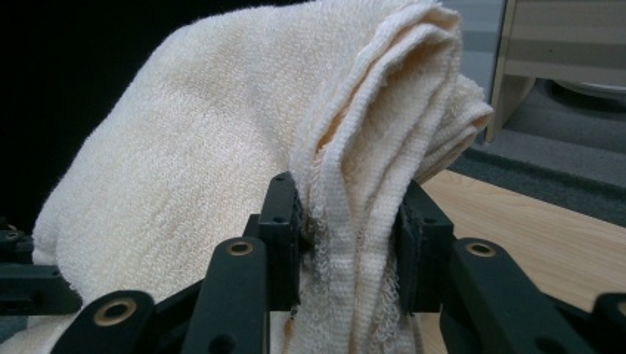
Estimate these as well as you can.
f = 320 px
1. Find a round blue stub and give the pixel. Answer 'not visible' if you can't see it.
not visible
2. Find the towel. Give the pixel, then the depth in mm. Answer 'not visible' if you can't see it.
(191, 148), 101 millimeters
